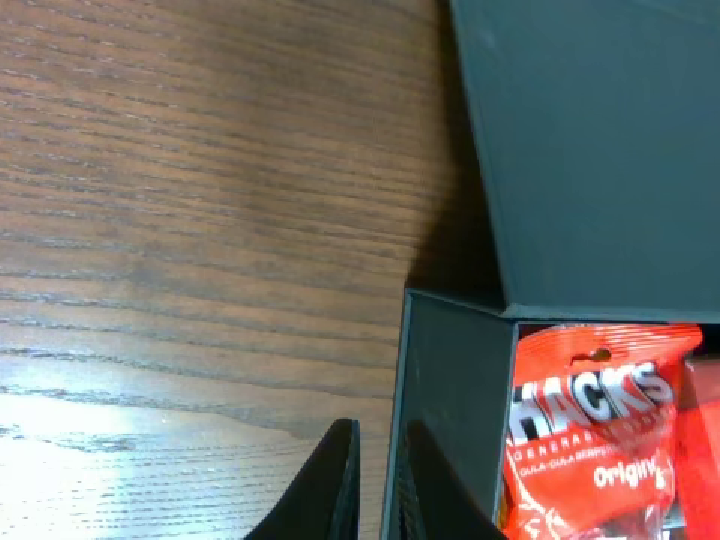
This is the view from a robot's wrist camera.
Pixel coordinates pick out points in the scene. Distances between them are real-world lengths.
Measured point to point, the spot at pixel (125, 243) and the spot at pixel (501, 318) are 15 cm apart.
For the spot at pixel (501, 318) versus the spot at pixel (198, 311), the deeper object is the spot at pixel (198, 311).
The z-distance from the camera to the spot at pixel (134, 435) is 20 cm.
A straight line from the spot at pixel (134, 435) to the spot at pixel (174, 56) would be 15 cm long.
